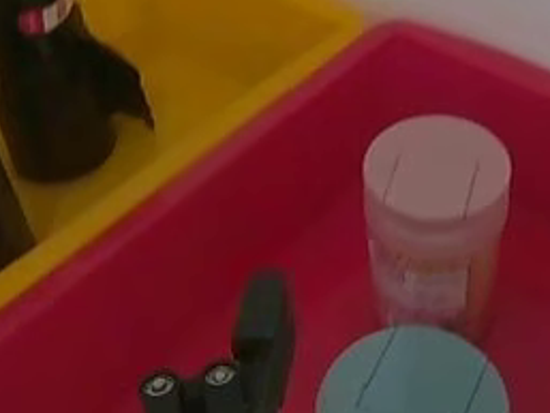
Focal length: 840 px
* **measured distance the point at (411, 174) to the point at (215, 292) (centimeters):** 9.8
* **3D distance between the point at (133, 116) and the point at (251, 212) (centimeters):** 11.1
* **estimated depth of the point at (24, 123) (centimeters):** 37.6
